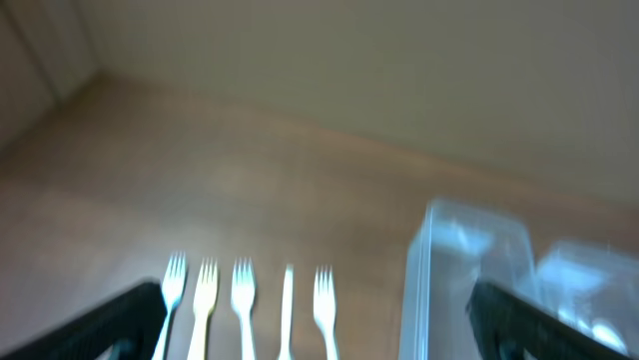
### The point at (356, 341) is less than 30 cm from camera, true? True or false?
false

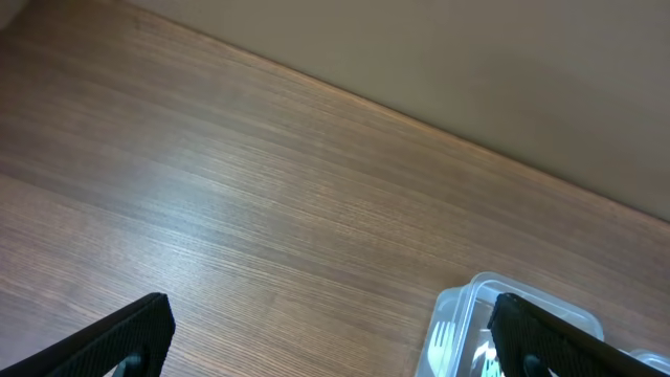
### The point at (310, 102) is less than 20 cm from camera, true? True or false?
false

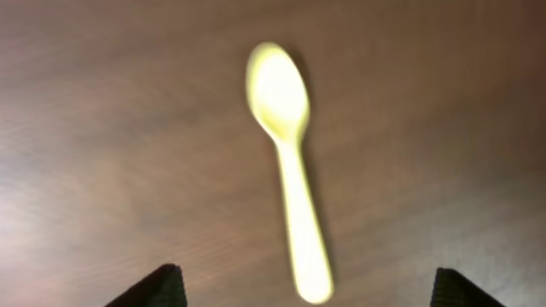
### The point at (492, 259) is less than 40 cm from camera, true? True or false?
true

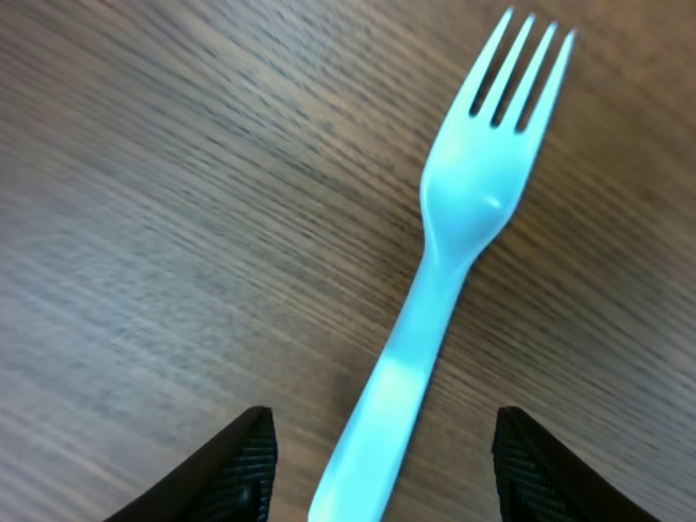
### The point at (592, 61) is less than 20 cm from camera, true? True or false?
true

